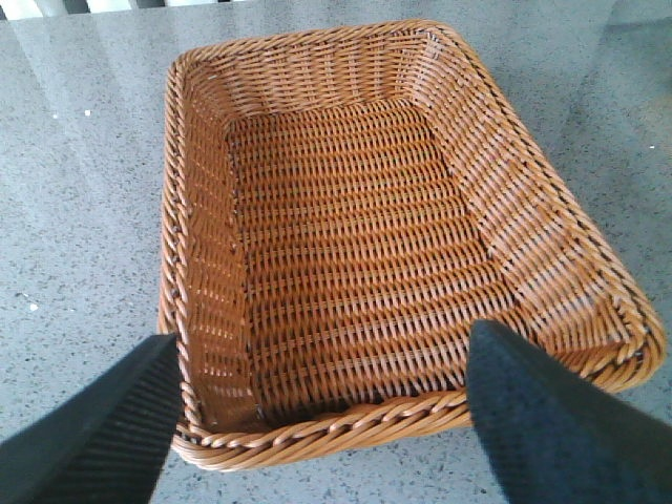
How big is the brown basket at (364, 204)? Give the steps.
True span ≈ 23.8 cm
Edges: (162, 271), (567, 190)
Span in pixels = √((567 − 162)² + (271 − 190)²) = 413 px
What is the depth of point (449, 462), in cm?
27.2
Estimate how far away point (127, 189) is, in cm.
40.4
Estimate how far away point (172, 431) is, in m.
0.104
